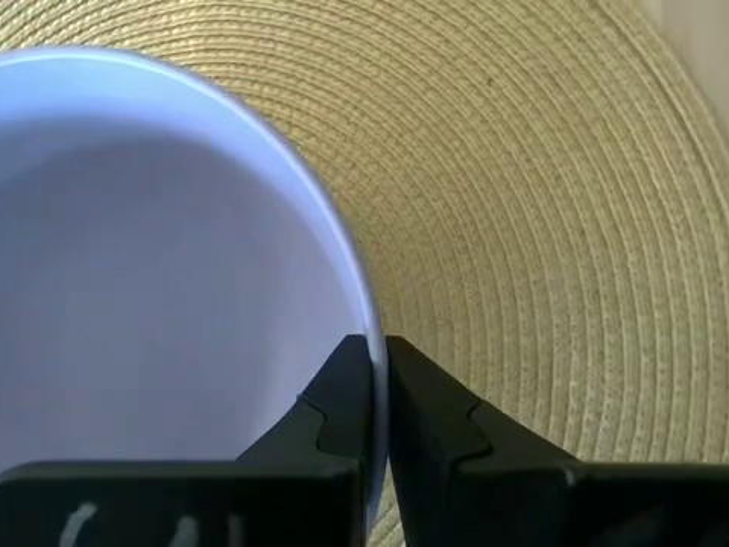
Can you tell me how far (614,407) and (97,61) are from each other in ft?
0.579

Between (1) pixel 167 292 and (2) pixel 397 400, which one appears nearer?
(2) pixel 397 400

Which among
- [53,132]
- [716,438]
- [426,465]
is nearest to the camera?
[426,465]

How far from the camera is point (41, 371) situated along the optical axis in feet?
0.443

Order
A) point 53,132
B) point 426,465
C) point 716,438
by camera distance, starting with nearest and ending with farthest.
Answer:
point 426,465 → point 53,132 → point 716,438

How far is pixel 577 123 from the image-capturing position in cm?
16.9

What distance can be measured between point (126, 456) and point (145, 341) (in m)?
0.033

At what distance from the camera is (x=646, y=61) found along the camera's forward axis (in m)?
0.168

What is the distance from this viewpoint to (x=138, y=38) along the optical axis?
0.182 meters

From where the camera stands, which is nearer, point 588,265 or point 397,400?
point 397,400

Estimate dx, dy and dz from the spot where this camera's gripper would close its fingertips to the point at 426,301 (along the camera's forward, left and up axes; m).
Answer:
(0.060, -0.017, 0.010)

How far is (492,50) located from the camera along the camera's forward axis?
6.77 inches

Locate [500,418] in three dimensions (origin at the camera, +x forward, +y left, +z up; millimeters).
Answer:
(70, -19, -20)

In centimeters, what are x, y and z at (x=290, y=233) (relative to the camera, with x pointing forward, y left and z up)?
(12.1, 1.8, 1.0)

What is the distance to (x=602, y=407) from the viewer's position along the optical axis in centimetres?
16.4

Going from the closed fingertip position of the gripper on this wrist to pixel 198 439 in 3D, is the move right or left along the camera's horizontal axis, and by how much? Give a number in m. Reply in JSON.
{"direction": "left", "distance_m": 0.050}

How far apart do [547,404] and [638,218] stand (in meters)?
0.068

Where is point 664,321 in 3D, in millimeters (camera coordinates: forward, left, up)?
(165, -97, -16)

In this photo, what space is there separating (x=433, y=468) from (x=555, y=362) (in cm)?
11.3

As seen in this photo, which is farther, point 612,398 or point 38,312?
point 612,398

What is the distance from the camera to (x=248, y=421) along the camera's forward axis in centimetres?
13.2

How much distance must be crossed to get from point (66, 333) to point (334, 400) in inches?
4.03

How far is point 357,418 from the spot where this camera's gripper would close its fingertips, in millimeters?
42

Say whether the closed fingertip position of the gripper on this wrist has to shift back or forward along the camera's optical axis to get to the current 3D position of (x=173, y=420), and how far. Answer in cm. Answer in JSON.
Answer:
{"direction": "forward", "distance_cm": 2.4}

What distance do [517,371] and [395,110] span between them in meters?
0.098

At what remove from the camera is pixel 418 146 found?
0.566 ft

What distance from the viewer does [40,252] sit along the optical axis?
0.438 feet
